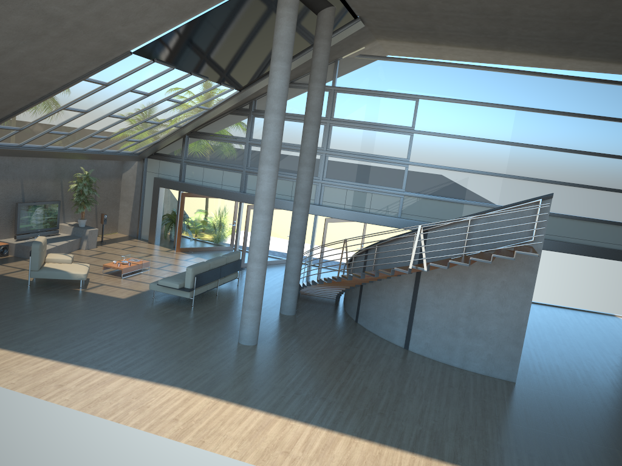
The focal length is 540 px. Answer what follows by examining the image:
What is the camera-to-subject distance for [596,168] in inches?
579

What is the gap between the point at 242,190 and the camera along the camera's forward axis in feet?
55.7

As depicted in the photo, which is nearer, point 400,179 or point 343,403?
point 343,403

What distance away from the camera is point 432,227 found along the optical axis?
1068 centimetres

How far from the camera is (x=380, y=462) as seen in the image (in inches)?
272

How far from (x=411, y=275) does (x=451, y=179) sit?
510 centimetres

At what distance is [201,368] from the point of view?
29.7 feet

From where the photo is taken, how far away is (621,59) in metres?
13.6

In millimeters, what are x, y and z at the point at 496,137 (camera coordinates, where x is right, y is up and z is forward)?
(5139, 2650, 14919)

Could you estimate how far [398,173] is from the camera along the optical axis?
50.9 feet

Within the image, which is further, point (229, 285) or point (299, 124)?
point (299, 124)

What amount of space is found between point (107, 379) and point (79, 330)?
2.16m

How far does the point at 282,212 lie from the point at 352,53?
5.40m

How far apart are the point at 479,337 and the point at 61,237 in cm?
1216

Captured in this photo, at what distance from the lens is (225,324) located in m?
11.3

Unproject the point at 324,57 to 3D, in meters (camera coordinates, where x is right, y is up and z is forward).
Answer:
(0.28, 3.82, 11.70)

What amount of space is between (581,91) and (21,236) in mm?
15774

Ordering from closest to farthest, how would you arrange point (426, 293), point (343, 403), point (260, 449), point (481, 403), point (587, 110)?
point (260, 449) < point (343, 403) < point (481, 403) < point (426, 293) < point (587, 110)

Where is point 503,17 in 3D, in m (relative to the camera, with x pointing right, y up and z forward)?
(4.08, 4.56, 11.40)

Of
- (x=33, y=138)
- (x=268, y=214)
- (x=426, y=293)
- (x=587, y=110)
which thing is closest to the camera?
(x=268, y=214)

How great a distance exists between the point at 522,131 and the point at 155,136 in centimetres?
1083

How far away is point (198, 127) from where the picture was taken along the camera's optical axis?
17.4 metres

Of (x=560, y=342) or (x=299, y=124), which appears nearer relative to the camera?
(x=560, y=342)
